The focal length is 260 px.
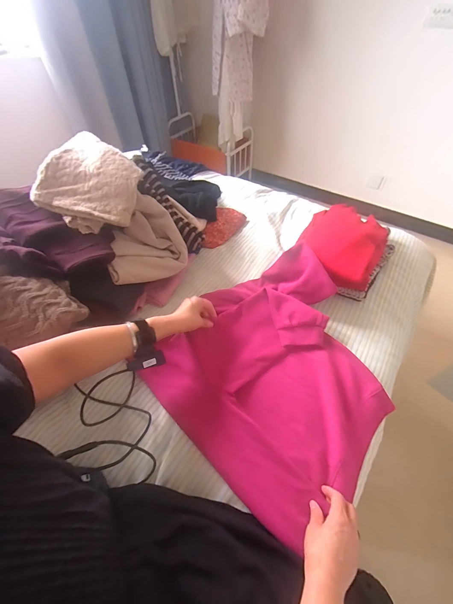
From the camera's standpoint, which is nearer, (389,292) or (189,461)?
(189,461)

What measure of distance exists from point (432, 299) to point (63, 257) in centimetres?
167.6

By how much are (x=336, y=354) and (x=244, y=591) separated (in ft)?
1.390

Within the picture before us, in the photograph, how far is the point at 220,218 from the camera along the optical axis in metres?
0.865

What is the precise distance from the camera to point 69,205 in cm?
59.3

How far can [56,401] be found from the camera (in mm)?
555

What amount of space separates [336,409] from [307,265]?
1.069 ft

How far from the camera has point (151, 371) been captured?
1.889ft

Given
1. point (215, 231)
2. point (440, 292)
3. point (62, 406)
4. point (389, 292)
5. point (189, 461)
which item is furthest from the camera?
point (440, 292)

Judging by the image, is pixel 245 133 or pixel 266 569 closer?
pixel 266 569

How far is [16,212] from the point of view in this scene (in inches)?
23.77

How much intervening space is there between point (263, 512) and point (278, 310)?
1.274ft

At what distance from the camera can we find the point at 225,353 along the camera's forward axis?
587mm

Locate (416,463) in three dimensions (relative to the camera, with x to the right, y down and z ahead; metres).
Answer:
(0.819, 0.697, 1.124)

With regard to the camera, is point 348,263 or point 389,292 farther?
point 389,292

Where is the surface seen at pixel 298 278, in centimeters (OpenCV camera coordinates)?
(18.2, -6.0, 66.2)

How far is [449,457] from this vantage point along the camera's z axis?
1.049m

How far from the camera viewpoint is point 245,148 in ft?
6.406

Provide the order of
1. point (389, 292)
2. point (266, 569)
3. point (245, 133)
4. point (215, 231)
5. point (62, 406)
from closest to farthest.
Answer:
1. point (266, 569)
2. point (62, 406)
3. point (389, 292)
4. point (215, 231)
5. point (245, 133)

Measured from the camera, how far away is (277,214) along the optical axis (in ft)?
3.086

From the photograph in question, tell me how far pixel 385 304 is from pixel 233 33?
1.656 meters

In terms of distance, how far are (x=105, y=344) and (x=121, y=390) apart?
0.578 feet

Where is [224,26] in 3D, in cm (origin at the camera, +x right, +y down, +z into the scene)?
(-1.0, -145.9, 138.0)
